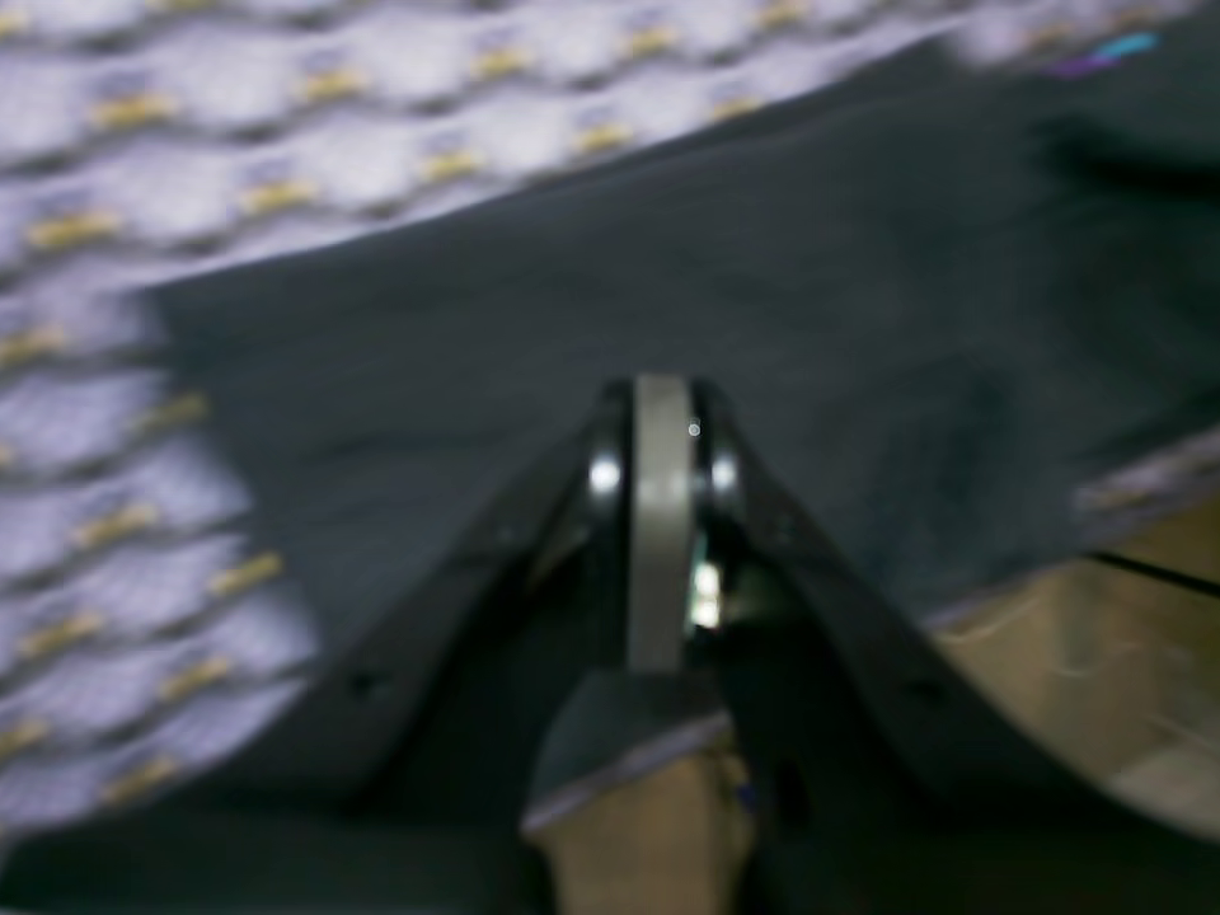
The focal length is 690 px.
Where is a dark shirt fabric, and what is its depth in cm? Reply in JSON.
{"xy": [991, 271], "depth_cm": 20.0}
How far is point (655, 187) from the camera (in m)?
0.157
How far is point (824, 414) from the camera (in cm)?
18.8
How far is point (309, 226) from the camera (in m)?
0.153
